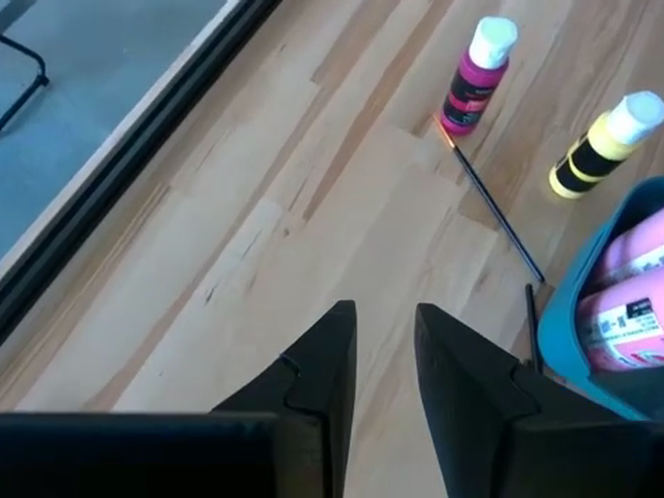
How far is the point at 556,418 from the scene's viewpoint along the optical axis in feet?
0.182

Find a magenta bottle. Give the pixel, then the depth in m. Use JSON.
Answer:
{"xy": [476, 76], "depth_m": 0.313}

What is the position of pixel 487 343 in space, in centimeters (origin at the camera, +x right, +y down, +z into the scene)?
(2.8, 1.7, 8.0)

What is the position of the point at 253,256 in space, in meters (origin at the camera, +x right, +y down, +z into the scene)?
(-0.059, 0.006, 0.343)

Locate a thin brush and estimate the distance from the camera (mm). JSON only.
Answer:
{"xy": [497, 215], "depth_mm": 351}

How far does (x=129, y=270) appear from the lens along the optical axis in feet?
1.114

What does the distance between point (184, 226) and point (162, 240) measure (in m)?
0.019

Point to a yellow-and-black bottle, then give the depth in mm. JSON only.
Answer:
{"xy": [607, 145], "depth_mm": 290}

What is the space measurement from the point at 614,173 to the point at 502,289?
147 millimetres

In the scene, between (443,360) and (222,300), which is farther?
(222,300)

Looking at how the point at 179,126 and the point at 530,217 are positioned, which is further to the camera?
the point at 179,126

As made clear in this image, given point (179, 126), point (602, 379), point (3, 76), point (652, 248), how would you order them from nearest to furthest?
1. point (652, 248)
2. point (602, 379)
3. point (179, 126)
4. point (3, 76)

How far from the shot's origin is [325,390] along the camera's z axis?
0.064 m

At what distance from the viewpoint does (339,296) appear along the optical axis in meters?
0.332

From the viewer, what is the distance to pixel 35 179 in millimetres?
1328

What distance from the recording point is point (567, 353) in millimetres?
256

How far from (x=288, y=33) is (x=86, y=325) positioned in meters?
0.300

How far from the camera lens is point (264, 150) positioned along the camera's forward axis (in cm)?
37.3

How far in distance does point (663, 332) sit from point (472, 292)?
0.137 metres

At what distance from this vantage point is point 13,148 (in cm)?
136.1
